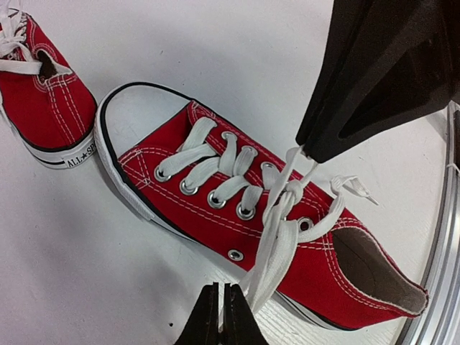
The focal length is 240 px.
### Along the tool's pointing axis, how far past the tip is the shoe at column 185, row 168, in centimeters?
Roughly 5 cm

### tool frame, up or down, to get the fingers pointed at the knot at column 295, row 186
Up

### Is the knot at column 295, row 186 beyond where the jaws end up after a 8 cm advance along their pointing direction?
No

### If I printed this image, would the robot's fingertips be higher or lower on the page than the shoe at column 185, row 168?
Lower

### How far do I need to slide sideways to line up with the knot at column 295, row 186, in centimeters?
Right: 3 cm

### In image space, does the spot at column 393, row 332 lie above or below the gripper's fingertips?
Below

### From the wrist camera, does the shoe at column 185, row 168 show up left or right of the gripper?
Left

